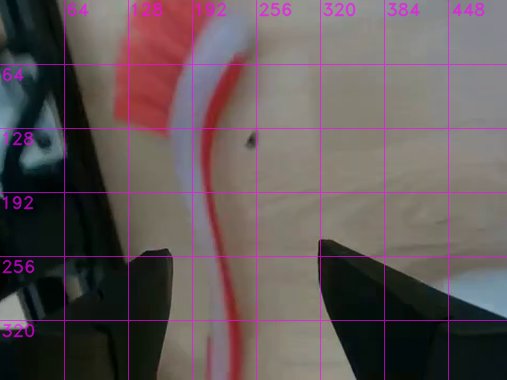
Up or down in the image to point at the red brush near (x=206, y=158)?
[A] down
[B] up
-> [B] up
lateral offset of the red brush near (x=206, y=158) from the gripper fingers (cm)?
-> left by 1.2 cm
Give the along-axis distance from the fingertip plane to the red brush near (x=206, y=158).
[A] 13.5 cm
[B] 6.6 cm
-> [B] 6.6 cm
